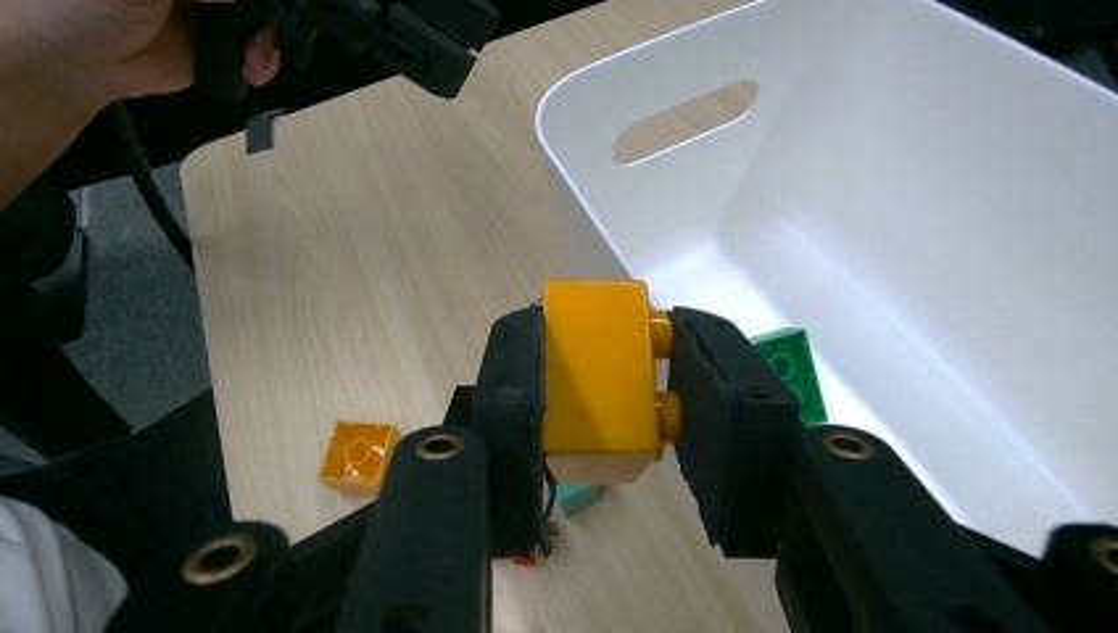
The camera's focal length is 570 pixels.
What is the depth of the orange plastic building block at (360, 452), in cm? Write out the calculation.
Real span ≈ 3.6 cm
Edge pixels: (347, 493), (371, 423)
Span in pixels = sqrt((371 - 347)^2 + (493 - 423)^2) = 74 px
Distance from the camera = focal length * real span / span in pixels = 570 * 3.6 / 74 = 27.7 cm
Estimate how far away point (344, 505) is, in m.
0.293
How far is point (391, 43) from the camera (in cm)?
24.0
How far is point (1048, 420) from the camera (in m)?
0.261
